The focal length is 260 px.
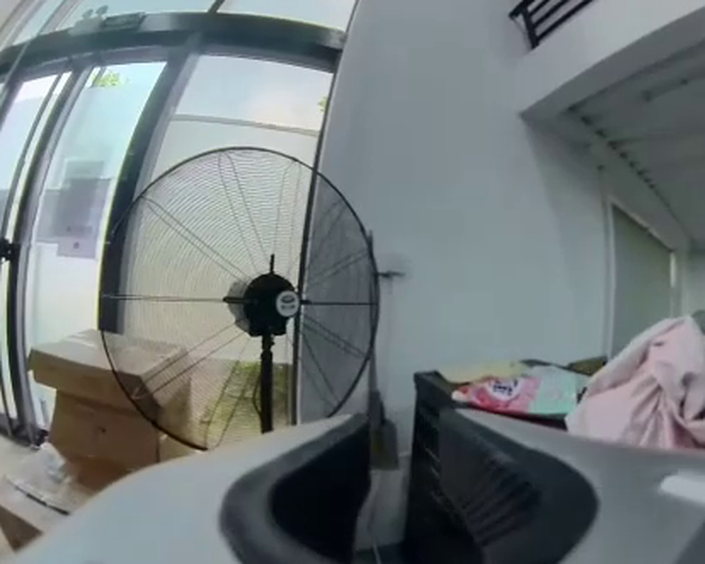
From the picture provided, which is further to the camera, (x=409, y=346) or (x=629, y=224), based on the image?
(x=629, y=224)

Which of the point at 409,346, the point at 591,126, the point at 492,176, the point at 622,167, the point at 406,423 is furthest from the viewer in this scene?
the point at 622,167

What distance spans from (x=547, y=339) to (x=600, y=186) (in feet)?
5.488

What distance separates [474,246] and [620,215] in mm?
2272

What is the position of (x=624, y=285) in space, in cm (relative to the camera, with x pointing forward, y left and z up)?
(173.8, -270.7, -1.6)

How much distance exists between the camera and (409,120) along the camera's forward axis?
3.764 feet

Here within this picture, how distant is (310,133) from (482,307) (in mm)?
1388

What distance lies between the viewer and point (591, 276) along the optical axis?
153.7cm

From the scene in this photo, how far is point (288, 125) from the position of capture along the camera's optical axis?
54.82 inches

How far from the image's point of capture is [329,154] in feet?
3.442

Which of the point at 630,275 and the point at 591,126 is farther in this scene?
the point at 630,275

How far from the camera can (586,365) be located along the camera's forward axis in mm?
1467

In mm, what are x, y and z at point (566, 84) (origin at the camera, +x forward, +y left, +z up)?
(978, -1203, 1207)

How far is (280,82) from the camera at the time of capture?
4.566 feet

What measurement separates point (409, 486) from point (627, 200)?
3524mm

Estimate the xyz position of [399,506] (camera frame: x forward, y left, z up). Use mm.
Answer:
(796, -151, -881)

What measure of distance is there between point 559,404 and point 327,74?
2.034 metres

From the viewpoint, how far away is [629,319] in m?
1.765

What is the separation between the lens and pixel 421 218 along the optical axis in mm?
1150

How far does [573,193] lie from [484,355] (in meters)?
1.518

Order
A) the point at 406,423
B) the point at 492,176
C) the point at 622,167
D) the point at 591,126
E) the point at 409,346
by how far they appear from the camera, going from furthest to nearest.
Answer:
the point at 622,167 → the point at 591,126 → the point at 492,176 → the point at 409,346 → the point at 406,423

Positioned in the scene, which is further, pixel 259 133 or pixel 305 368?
pixel 259 133

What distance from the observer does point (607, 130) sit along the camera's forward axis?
4.671ft
